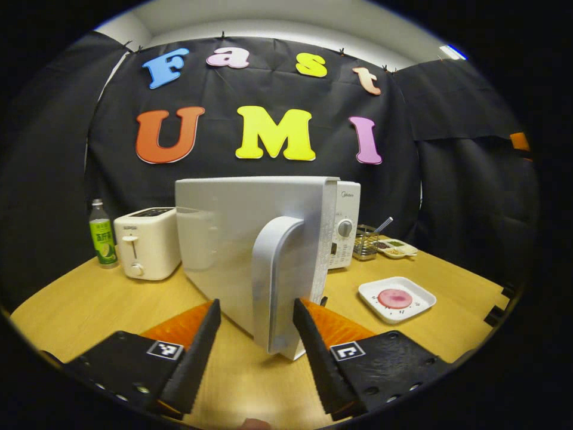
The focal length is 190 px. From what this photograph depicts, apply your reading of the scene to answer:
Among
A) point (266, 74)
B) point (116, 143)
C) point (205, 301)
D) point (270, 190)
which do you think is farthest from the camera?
point (266, 74)

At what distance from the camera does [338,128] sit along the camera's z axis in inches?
32.76

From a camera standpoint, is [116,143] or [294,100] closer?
[116,143]

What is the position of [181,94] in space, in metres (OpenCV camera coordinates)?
(-0.457, -0.640, 0.606)

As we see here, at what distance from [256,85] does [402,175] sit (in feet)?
3.110

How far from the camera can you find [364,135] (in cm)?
84.4

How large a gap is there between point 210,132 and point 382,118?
3.032 ft

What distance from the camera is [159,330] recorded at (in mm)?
69

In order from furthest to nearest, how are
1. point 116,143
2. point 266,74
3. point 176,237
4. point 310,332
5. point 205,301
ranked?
point 266,74, point 116,143, point 176,237, point 205,301, point 310,332

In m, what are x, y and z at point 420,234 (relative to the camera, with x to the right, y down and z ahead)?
(0.851, 0.130, 0.983)

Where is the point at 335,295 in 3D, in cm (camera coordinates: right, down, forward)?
(10.1, 17.8, 33.6)

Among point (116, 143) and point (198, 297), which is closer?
point (198, 297)

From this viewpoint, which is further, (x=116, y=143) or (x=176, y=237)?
(x=116, y=143)

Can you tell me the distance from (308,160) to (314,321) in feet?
2.619

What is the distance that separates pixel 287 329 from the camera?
0.141 meters

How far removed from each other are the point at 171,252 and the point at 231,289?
0.265 meters

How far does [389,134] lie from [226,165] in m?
0.919

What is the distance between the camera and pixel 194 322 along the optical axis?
0.087 meters

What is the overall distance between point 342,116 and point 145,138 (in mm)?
937

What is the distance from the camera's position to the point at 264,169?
775 mm

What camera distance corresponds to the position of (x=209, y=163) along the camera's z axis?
70.1cm

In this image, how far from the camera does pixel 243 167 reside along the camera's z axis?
0.749 meters

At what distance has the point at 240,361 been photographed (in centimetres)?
16.0
